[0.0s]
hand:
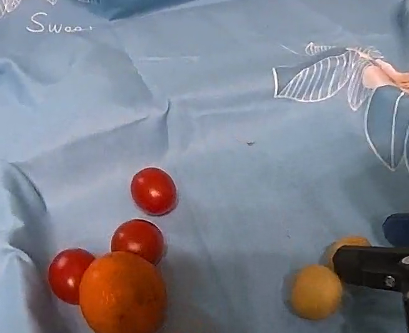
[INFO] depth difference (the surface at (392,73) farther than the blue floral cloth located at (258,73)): 4cm.
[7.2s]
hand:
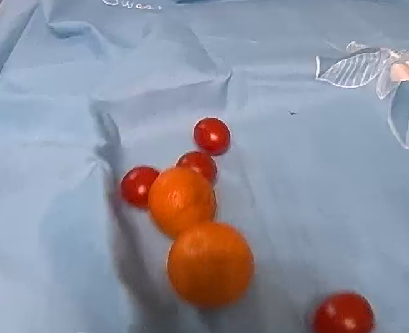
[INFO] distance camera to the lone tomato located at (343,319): 17cm.
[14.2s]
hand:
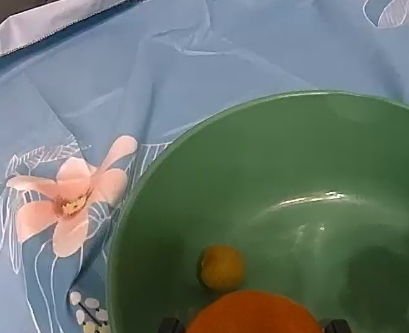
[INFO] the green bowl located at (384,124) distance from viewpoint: 21cm.
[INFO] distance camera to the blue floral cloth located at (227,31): 45cm.
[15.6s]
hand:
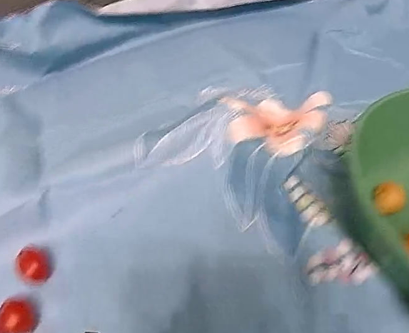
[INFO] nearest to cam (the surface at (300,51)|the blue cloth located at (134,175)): The blue cloth located at (134,175).
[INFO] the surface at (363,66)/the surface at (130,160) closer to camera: The surface at (130,160).
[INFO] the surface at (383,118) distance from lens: 26cm.
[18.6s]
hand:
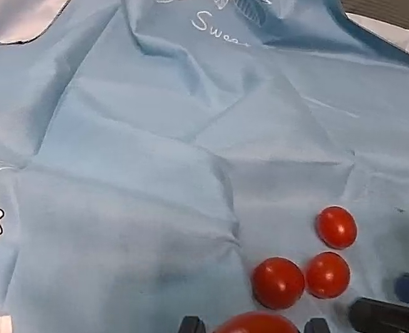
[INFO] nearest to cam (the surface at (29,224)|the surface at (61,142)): The surface at (29,224).
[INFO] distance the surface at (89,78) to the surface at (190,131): 13cm.
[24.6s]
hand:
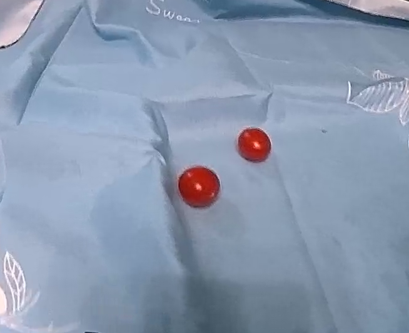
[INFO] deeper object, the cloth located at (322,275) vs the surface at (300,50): The surface at (300,50).
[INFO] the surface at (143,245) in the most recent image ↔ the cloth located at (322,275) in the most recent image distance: 11cm.
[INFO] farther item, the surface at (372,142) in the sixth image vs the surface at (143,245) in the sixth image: The surface at (372,142) in the sixth image.
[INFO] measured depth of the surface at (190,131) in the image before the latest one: 30cm.
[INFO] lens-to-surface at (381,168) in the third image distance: 22cm.
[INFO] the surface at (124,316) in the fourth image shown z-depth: 24cm.
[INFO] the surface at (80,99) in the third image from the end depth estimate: 43cm.
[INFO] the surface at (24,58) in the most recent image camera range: 40cm.
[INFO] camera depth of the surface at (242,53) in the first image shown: 36cm.
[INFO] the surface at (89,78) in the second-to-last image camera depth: 35cm.
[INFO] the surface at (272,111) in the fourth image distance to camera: 36cm.
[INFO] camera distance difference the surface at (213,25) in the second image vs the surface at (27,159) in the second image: 20cm.
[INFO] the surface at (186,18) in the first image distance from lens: 45cm.
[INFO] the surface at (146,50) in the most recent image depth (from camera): 43cm.
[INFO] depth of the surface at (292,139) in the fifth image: 28cm.
